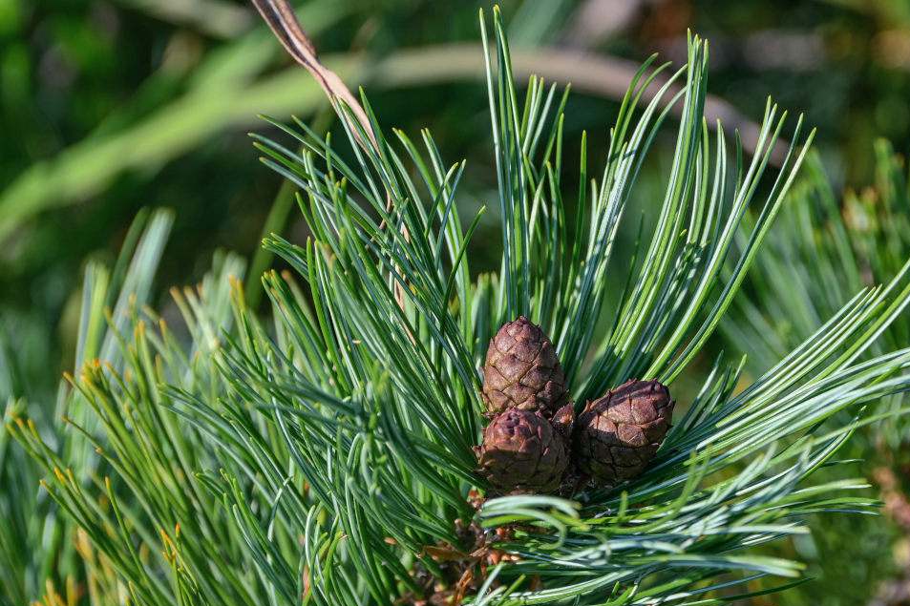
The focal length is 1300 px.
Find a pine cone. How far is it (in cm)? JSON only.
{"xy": [622, 431], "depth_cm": 25.1}
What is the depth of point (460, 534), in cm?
27.0
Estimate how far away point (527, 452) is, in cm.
24.2
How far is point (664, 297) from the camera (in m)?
0.276
